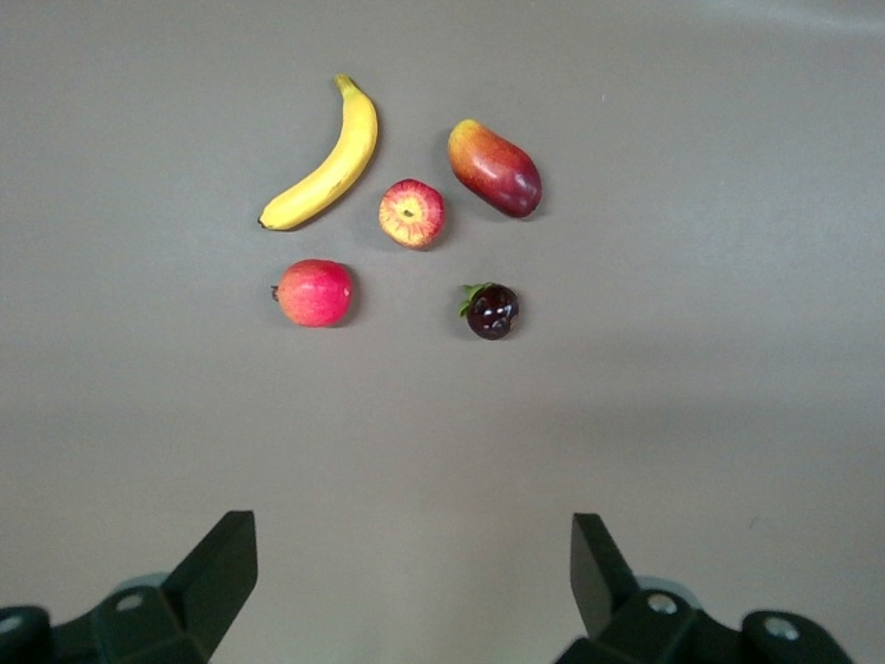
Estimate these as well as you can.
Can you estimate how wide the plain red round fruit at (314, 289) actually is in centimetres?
8.2
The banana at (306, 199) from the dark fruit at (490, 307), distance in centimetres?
23.3
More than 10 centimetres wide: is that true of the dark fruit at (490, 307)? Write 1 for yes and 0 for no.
0
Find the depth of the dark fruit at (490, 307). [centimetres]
57.5
